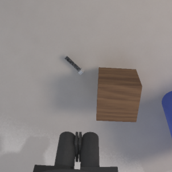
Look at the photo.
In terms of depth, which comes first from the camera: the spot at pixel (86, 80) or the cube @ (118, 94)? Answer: cube @ (118, 94)
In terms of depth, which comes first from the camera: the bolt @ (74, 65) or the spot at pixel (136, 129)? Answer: bolt @ (74, 65)
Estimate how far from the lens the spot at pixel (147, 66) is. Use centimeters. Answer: 26
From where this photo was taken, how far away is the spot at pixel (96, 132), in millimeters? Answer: 316
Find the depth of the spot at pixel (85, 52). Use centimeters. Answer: 26
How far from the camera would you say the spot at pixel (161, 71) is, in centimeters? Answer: 27
